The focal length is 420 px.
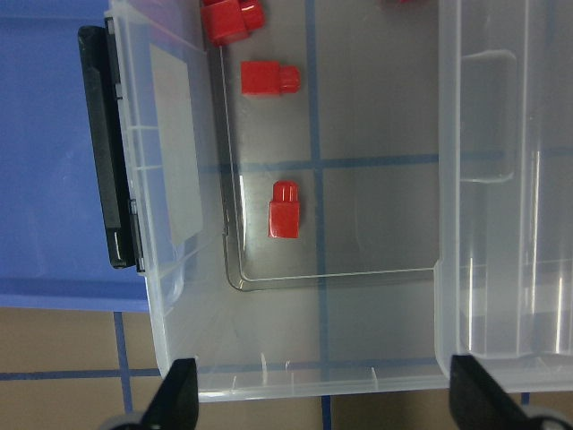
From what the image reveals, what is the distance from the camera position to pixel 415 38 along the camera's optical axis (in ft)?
1.386

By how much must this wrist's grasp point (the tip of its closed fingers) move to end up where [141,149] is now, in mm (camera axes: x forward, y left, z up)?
(118, 112, 103)

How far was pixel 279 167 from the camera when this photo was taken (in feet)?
1.467

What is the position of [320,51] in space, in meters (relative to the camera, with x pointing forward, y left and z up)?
(0.426, -0.033, 0.169)

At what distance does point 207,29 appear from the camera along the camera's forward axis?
1.296 feet

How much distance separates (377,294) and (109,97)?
0.334 metres

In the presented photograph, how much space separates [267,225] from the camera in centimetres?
45.8

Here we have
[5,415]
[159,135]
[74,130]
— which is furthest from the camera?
[5,415]

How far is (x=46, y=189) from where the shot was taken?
45.5cm

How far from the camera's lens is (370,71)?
429 millimetres

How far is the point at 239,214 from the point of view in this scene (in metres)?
0.456

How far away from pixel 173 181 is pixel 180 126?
5.1cm

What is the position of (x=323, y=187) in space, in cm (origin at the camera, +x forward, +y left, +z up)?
(45.0, -3.8, 3.2)

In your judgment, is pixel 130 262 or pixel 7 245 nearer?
pixel 130 262

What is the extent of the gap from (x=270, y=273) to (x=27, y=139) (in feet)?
0.988

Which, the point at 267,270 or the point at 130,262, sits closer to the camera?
the point at 130,262

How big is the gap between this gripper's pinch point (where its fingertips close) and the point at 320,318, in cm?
32.1

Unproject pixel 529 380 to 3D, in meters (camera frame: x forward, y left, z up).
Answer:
(0.316, -0.184, -0.125)

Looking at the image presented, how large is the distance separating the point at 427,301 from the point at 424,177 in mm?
140

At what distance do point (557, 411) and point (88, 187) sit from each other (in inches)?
23.87

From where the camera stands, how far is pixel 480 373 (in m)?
0.129

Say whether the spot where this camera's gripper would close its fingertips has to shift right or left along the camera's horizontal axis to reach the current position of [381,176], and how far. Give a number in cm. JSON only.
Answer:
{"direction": "right", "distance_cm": 8.8}

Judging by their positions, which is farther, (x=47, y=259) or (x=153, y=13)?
(x=47, y=259)

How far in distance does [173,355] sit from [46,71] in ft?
1.083

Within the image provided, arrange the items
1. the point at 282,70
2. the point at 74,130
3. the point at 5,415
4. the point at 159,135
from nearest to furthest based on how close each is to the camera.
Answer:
the point at 159,135
the point at 282,70
the point at 74,130
the point at 5,415

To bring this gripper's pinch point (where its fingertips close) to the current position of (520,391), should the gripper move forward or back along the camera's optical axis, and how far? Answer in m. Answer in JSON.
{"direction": "forward", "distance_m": 0.154}

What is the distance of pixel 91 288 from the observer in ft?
1.521
